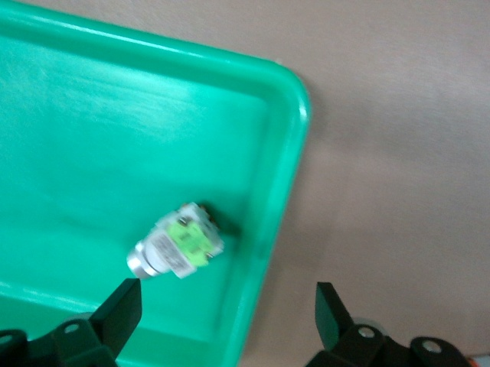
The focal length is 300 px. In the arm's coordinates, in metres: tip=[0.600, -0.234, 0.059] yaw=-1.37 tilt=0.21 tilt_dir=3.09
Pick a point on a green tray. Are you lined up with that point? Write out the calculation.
Green tray: pixel (128, 125)
Going straight down, the gripper lands at: (237, 246)
Offset right in the picture ≈ -0.072 m
Offset up in the picture ≈ 0.090 m
Picture right, in the arm's axes = (cos(yaw), sin(yaw)) = (cos(-1.37), sin(-1.37)) = (0.199, -0.980)
Picture up, in the arm's axes = (-sin(yaw), cos(yaw)) = (0.980, 0.199)
Move = offset right × picture right + offset up × picture up = -0.072 × (0.199, -0.980) + 0.090 × (0.980, 0.199) = (0.074, 0.088) m
New position = tip + move = (0.600, -0.234) + (0.074, 0.088) = (0.674, -0.146) m
Distance to move = √(0.074² + 0.088²) = 0.115 m
Lined up (within 0.02 m)? 0.115 ≥ 0.02, so no
